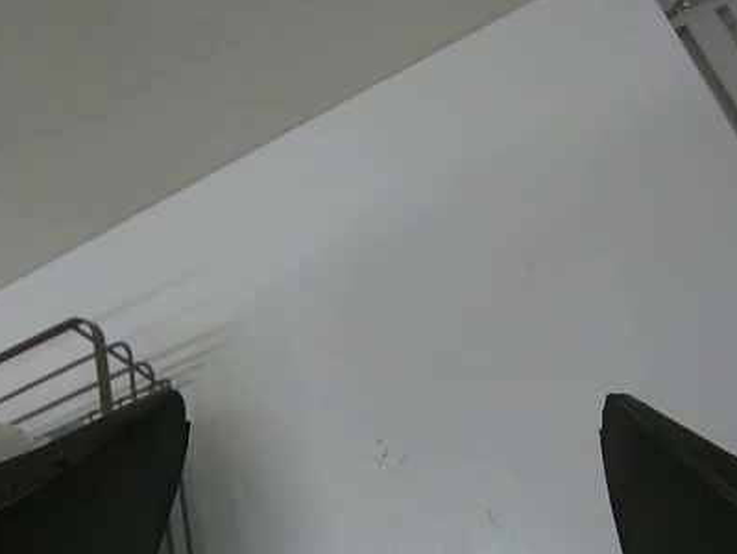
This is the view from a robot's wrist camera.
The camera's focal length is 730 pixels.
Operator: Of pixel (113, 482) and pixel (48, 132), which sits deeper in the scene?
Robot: From the camera's viewpoint, the farther of pixel (113, 482) and pixel (48, 132) is pixel (48, 132).
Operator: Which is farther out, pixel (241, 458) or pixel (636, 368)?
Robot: Of pixel (241, 458) and pixel (636, 368), the one sitting further away is pixel (241, 458).
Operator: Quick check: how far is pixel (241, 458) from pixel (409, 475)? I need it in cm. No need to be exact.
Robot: The 3D distance between pixel (241, 458) and pixel (409, 475) comes to 14cm.
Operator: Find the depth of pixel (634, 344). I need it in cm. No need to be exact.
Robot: The distance between the lens and pixel (634, 344) is 44cm.
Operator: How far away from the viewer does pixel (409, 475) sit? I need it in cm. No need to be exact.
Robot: The camera is separated from pixel (409, 475) by 47cm.
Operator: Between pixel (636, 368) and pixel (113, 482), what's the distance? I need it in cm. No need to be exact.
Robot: The vector from pixel (636, 368) to pixel (113, 482) has a length of 38cm.
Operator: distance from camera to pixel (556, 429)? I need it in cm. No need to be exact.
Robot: Looking through the camera, pixel (556, 429) is about 44cm away.
